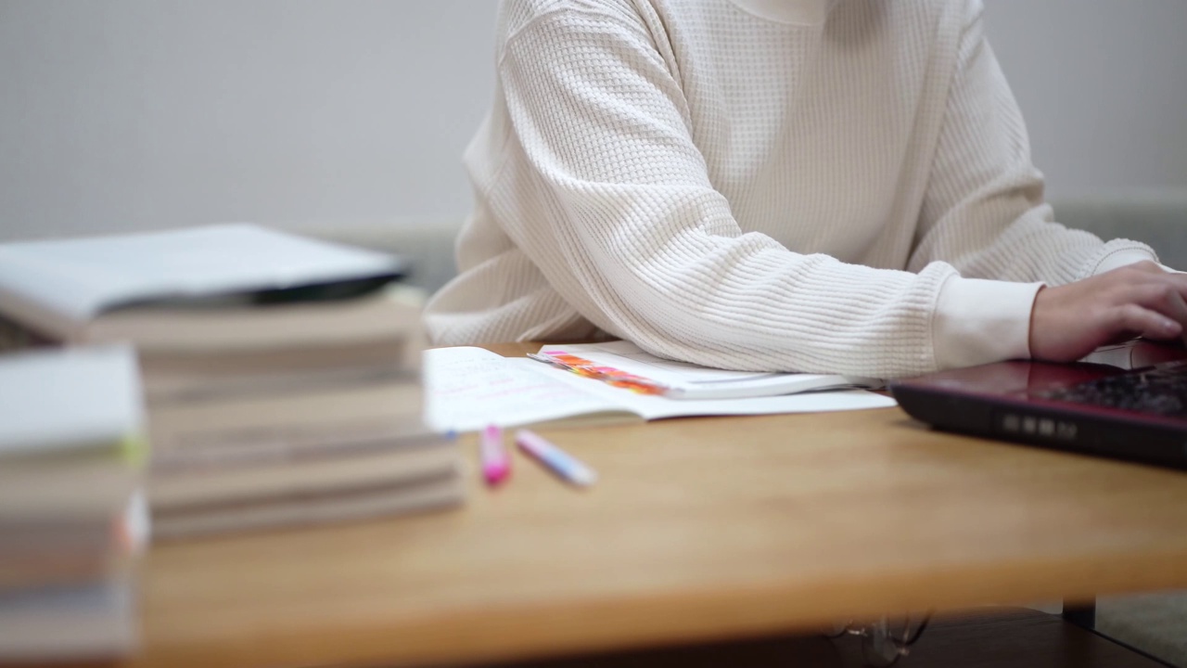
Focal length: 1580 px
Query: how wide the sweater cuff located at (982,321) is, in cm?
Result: About 8.9 cm, judging by the image.
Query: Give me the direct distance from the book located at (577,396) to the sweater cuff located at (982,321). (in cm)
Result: Somewhere around 30.1 cm.
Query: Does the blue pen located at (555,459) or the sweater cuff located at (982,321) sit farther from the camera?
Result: The sweater cuff, I'd say.
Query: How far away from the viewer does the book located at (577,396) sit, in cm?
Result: It's about 111.4 cm away.
